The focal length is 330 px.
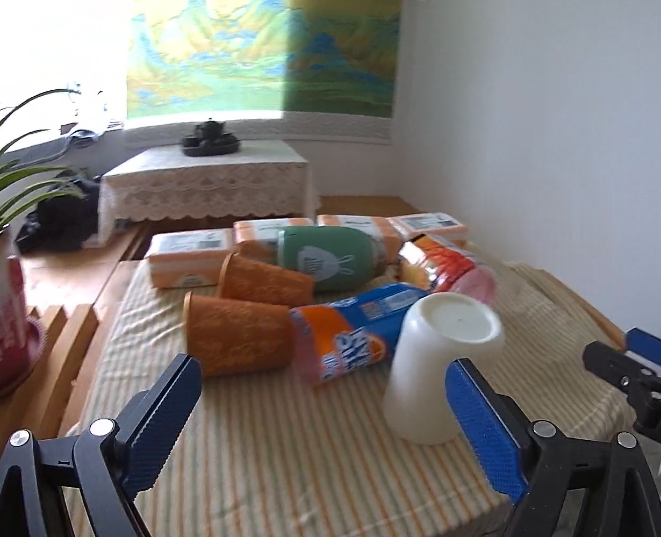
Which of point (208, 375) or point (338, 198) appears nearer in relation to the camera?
point (208, 375)

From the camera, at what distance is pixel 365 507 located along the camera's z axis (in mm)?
171

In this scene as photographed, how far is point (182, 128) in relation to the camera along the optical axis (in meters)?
1.46

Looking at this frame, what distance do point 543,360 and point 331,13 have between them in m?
1.82

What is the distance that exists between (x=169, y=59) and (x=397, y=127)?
133.5cm

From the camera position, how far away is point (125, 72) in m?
1.24

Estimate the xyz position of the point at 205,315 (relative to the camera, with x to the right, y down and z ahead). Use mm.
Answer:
(-93, 36, 233)

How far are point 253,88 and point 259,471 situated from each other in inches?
67.58

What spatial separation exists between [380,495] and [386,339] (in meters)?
0.12

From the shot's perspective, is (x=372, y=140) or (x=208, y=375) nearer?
(x=208, y=375)

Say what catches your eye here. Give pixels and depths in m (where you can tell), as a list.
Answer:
- striped tablecloth (301, 467): 0.196 m
- green flask (328, 260): 0.356 m
- blue-orange bottle (355, 333): 0.248 m
- cream white cup (438, 371)

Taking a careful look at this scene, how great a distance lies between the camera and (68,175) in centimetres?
130.6

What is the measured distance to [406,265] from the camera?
36.8 cm

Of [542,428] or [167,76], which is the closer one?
[542,428]

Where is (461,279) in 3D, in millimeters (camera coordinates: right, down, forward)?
(125, 11, 299)

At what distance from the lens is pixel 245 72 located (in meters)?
1.44

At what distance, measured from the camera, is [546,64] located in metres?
0.79

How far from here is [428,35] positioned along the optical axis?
4.567 feet
